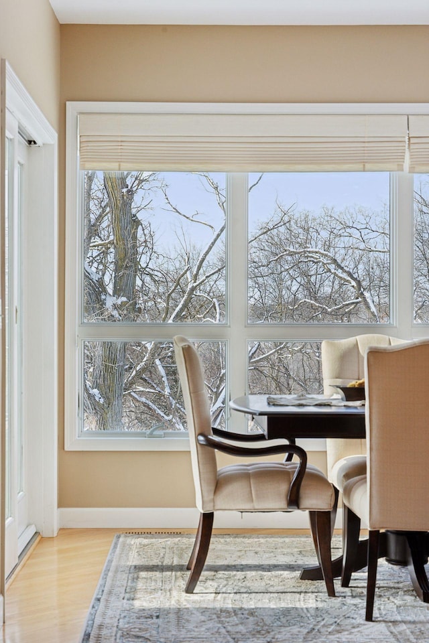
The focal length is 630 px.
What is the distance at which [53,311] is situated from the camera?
351 centimetres

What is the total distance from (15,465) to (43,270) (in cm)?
108

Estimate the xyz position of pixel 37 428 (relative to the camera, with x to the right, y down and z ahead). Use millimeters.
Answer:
(-971, 588, 3461)

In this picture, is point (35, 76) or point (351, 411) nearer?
point (351, 411)

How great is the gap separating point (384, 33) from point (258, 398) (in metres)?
2.29

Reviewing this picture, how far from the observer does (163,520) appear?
365cm

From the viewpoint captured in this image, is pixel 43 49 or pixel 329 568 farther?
pixel 43 49

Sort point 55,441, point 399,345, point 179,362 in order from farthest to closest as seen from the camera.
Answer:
point 55,441, point 179,362, point 399,345

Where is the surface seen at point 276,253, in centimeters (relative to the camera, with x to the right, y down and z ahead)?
(37, -41, 377)

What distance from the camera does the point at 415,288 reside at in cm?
379

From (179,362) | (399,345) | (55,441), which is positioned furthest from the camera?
(55,441)

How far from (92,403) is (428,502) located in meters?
2.08

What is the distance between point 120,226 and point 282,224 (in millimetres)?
963

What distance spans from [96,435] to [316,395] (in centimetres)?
141

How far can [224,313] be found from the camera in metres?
3.76

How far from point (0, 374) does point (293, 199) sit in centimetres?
208

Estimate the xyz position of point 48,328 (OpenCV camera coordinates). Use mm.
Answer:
(-920, 39, 3490)

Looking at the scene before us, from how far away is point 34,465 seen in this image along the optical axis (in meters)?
3.47

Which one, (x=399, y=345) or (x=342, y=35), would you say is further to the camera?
(x=342, y=35)

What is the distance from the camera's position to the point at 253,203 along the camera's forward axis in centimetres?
376

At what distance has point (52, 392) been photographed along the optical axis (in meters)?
3.50

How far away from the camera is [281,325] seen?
373 cm

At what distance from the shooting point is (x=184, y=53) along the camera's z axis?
144 inches
